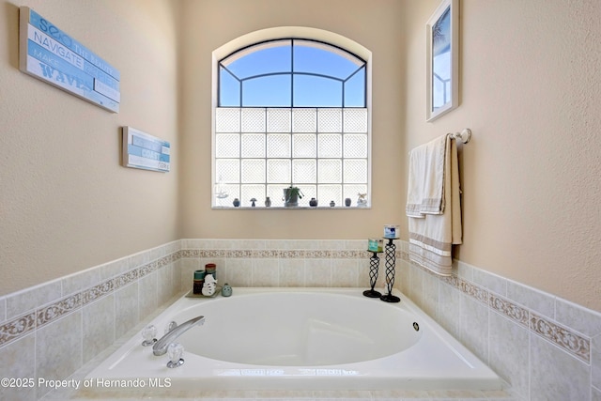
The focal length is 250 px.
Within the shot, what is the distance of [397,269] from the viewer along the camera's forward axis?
79.0 inches

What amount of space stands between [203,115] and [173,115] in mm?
228

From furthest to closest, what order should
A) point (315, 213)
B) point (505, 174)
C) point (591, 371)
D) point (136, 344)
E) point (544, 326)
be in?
point (315, 213), point (136, 344), point (505, 174), point (544, 326), point (591, 371)

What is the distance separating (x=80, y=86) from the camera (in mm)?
1064

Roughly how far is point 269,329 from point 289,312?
182 mm

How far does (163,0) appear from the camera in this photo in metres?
1.80

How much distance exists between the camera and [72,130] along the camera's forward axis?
1.06 meters

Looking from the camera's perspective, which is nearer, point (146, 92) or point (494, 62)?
point (494, 62)

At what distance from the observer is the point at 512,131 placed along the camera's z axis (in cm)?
97

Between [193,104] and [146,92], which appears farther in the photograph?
[193,104]

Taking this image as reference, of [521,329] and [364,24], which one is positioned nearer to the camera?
[521,329]

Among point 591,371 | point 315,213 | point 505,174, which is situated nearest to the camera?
point 591,371

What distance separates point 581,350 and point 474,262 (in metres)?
0.48

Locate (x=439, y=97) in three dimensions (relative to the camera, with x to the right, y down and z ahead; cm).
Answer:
(81, -60, 149)

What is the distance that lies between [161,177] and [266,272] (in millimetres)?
1043

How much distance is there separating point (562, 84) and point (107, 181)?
6.02 feet

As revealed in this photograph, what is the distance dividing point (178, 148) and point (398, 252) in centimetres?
193

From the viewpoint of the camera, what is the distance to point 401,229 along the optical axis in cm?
203

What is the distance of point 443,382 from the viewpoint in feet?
3.21

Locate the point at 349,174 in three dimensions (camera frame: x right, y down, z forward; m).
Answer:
(0.44, -0.23, 2.26)

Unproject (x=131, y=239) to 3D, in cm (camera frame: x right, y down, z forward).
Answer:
(-96, 22, 145)

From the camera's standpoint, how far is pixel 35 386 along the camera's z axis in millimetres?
889

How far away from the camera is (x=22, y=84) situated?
2.83 ft
